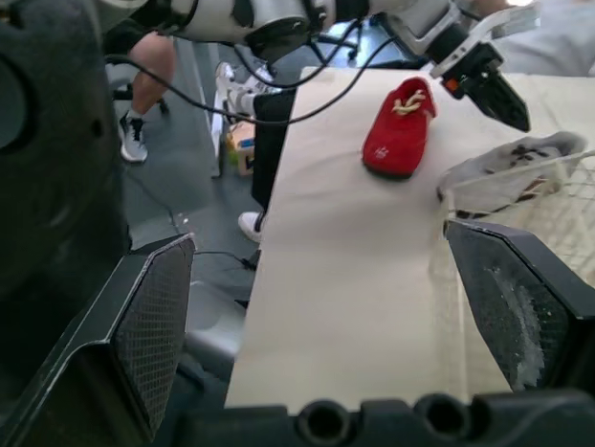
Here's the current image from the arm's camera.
Quick one: depth of the point at 423,346?
a. 12.7 centimeters b. 19.9 centimeters c. 31.3 centimeters d. 49.2 centimeters
=> c
Find the distance between the point at 484,88 and the camera.
a. 156.9 centimeters b. 37.8 centimeters c. 18.5 centimeters d. 77.0 centimeters
=> b
distance camera the point at 322,385
a. 217.3 centimeters b. 111.2 centimeters c. 57.0 centimeters d. 29.2 centimeters
=> d
